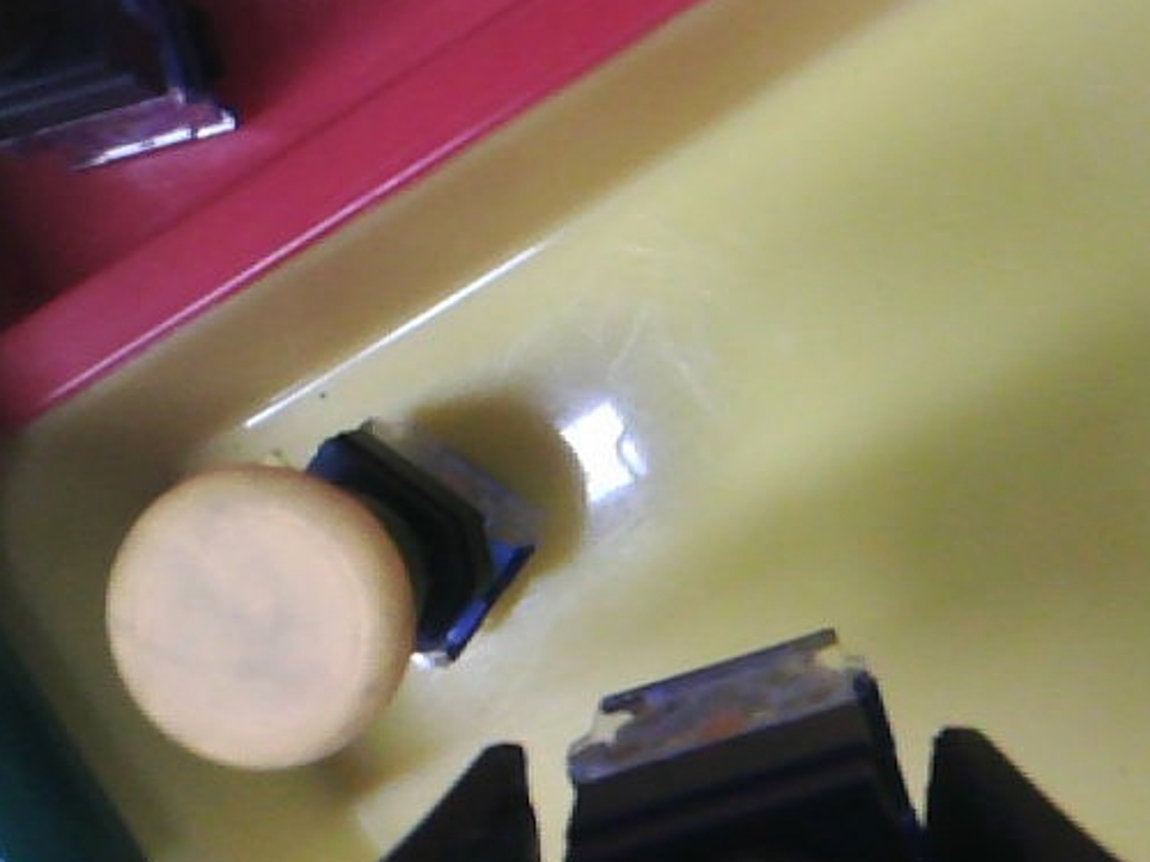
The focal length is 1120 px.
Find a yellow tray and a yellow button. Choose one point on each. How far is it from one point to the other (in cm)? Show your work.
Yellow tray: at (1008, 339), depth ≈ 22.1 cm
Yellow button: at (261, 614), depth ≈ 15.1 cm
Gap in the image plane ≈ 12.6 cm
Depth gap = 22.1 - 15.1 = 7.0 cm
Distance = √(gap in the image plane² + depth gap²) = √(12.6² + 7.0²) = 14.4 cm
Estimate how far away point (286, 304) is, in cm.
20.3
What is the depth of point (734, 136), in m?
0.220
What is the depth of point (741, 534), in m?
0.228
